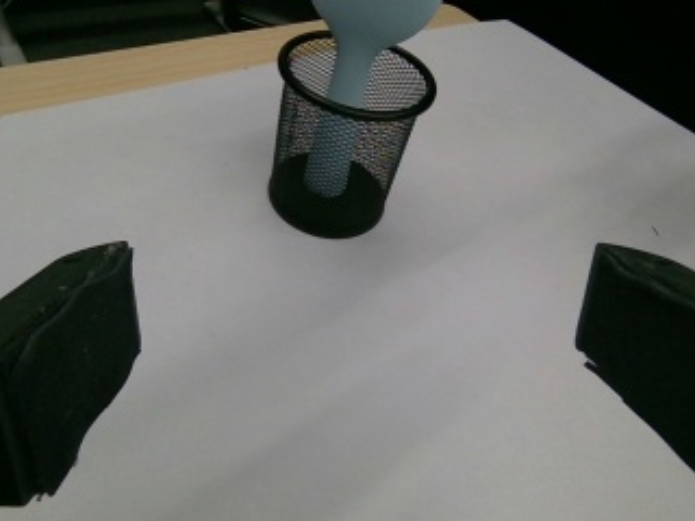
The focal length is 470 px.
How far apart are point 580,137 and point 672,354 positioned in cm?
45.2

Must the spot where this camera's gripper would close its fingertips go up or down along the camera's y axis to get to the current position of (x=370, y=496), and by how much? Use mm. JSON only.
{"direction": "down", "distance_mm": 101}

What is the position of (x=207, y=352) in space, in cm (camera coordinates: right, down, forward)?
(-7.3, 4.8, 24.1)

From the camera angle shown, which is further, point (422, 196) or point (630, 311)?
point (422, 196)

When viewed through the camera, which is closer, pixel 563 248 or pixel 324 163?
pixel 324 163

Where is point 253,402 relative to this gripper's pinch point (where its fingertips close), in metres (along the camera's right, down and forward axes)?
(-0.052, 0.064, 0.117)

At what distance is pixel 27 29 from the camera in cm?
146.2

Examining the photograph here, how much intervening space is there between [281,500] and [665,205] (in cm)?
40.8

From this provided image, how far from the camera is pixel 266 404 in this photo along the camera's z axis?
231 mm

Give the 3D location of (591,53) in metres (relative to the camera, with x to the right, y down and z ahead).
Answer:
(0.353, -0.301, 0.692)

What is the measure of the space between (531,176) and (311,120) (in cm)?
23.4

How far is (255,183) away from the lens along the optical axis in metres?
0.328

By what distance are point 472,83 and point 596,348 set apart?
0.457m

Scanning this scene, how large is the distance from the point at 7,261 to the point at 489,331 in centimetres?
27.9

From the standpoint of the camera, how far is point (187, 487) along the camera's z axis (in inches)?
7.84

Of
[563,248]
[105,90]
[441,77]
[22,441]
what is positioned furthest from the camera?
[441,77]

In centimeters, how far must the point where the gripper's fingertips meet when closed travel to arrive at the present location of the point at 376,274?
18.7

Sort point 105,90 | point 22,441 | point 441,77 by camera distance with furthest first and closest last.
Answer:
point 441,77
point 105,90
point 22,441

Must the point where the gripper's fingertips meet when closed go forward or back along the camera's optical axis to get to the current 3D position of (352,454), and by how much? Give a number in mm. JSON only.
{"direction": "forward", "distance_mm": 112}

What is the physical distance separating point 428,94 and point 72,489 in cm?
25.6

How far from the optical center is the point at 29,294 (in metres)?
0.066

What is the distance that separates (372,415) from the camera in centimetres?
23.9

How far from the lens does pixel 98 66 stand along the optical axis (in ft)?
1.350

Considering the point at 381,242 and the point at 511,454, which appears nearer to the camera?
the point at 511,454

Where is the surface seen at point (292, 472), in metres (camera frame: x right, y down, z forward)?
(-0.026, 0.097, 0.213)

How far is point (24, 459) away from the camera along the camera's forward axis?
0.060 metres

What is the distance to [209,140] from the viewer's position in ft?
1.142
